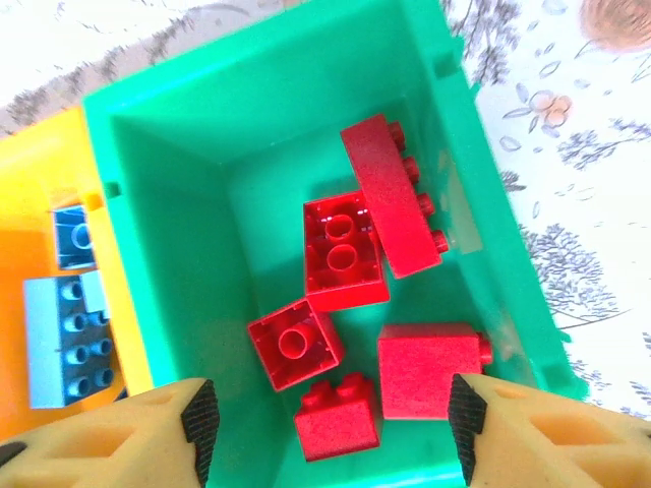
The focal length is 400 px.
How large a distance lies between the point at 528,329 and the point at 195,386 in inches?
3.31

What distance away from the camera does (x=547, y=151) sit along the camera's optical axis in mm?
175

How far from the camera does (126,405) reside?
76 millimetres

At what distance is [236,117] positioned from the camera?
15.9cm

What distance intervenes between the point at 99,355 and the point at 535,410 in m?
0.213

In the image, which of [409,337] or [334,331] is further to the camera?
[334,331]

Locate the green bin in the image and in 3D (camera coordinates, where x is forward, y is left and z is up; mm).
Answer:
(163, 254), at (139, 58, -4)

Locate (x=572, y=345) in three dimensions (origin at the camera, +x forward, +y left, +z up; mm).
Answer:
(172, -107, -44)

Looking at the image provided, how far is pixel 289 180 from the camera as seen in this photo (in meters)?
0.198

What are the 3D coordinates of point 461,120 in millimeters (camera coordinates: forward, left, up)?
(109, -36, 34)

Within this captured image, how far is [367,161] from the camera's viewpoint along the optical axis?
0.520ft

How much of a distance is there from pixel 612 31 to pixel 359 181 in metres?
0.130

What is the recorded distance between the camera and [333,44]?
0.126m

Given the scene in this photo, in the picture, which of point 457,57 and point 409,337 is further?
point 409,337

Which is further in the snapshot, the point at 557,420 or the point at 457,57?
the point at 457,57

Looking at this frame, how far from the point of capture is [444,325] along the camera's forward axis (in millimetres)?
171

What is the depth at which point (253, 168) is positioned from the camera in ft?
0.663

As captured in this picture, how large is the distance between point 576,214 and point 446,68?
10.5 centimetres
